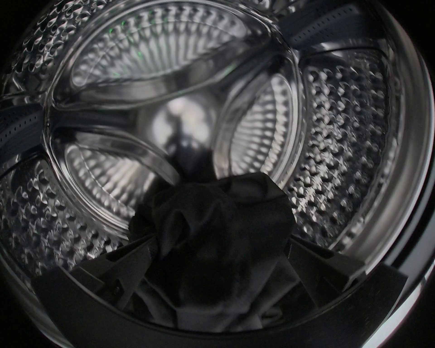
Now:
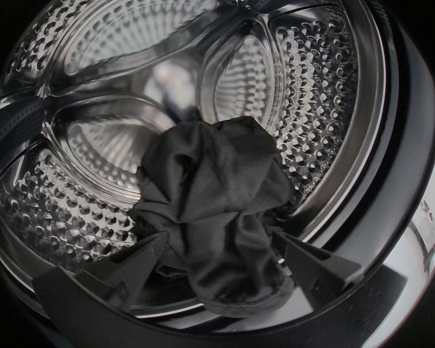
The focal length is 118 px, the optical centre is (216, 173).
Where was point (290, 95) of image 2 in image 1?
[312, 146]
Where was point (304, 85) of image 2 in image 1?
[329, 137]
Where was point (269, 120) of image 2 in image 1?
[285, 169]
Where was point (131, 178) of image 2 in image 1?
[128, 212]
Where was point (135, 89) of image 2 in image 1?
[142, 123]
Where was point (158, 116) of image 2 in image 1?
[164, 159]
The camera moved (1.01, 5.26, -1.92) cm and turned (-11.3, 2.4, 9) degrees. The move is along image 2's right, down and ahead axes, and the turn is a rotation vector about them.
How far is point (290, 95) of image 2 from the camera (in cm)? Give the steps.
In image 1: (312, 146)
Lens distortion: too large to triangulate
Estimated depth ≈ 21.5 cm
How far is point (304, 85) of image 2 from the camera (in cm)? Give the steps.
In image 1: (329, 137)
Lens distortion: too large to triangulate
Estimated depth ≈ 17.5 cm
